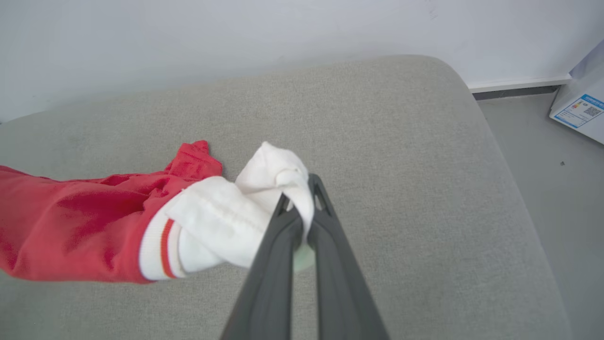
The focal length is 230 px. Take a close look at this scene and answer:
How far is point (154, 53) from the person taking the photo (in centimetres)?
54.1

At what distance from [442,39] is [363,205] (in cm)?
50.6

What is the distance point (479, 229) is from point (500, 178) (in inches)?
3.24

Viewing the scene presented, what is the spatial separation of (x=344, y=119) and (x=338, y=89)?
0.219ft

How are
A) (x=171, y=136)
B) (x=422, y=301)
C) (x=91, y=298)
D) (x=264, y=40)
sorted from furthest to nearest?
(x=264, y=40) > (x=171, y=136) > (x=91, y=298) > (x=422, y=301)

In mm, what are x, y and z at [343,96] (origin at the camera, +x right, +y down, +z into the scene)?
(69, -114, 374)

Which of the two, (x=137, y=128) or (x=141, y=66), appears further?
(x=141, y=66)

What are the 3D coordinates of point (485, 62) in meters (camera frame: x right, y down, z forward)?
(0.500, -0.282, 0.604)

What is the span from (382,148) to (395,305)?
7.61 inches

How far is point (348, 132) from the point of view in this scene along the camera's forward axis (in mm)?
339

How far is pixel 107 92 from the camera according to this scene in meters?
0.636

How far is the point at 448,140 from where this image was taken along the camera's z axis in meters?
0.323

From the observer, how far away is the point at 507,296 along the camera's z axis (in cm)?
23.8

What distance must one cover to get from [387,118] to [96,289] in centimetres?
46.6

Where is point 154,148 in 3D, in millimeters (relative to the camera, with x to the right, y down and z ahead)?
(-239, -30, 370)

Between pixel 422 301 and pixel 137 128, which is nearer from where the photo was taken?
pixel 422 301

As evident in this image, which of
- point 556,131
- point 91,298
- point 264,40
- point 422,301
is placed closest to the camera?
point 422,301

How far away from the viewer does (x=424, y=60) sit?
41.1cm

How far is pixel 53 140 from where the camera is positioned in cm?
42.3

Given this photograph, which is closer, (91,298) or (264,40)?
(91,298)

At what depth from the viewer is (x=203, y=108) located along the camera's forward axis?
1.317ft

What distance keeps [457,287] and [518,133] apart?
0.672 meters

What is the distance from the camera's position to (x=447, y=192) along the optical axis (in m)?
0.290
